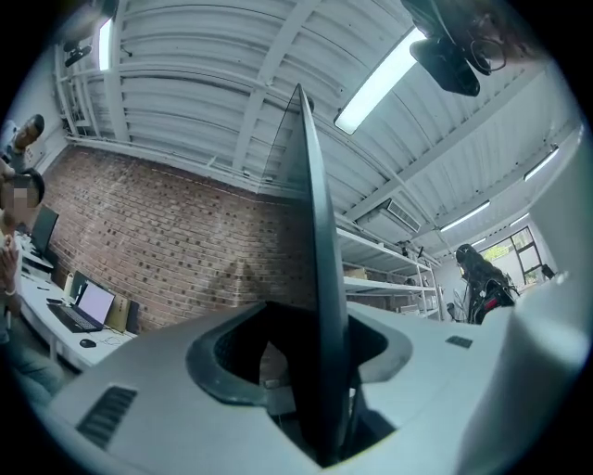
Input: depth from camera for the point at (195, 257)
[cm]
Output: 112.4 centimetres.
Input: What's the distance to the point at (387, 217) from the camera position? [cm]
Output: 204.9 centimetres.
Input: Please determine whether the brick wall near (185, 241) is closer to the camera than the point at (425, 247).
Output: Yep.
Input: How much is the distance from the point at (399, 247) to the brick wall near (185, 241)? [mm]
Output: 3978 millimetres.
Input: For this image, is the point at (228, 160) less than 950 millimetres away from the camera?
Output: Nope.
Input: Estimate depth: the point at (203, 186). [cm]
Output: 142.9 centimetres.
